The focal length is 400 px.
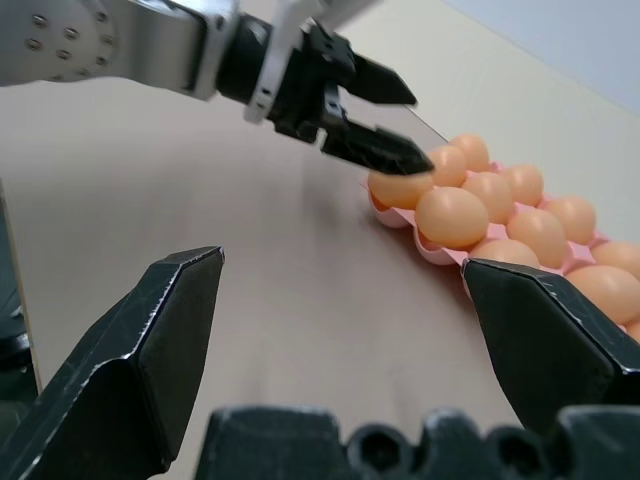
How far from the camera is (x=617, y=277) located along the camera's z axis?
235mm

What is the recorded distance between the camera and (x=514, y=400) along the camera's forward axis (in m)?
0.082

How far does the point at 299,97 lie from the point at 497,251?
5.84 inches

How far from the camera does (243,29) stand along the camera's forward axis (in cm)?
21.2

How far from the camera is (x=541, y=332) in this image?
0.072m

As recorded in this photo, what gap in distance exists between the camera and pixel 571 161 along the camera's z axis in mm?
424

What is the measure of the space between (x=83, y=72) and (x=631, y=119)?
661 millimetres

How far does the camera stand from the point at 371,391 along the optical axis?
0.676ft

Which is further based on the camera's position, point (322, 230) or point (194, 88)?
point (322, 230)

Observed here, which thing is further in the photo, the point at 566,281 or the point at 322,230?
the point at 322,230

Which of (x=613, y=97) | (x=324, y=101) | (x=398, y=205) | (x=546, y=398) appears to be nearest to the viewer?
(x=546, y=398)

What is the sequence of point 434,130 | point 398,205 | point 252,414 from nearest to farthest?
point 252,414 → point 398,205 → point 434,130

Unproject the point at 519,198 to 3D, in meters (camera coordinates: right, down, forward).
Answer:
(0.156, -0.031, 0.297)

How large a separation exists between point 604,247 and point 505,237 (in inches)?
2.92

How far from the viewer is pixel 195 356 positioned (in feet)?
0.265

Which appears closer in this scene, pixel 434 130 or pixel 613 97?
pixel 434 130

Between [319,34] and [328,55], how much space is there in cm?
1.7

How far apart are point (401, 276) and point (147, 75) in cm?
19.8

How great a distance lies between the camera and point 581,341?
0.063 meters

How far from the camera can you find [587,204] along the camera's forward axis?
0.282m

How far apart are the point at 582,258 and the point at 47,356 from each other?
0.323m

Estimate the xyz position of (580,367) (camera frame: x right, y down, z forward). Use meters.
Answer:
(0.044, 0.021, 0.064)

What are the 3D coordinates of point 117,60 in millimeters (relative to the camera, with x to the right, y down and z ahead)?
(-102, -94, 203)
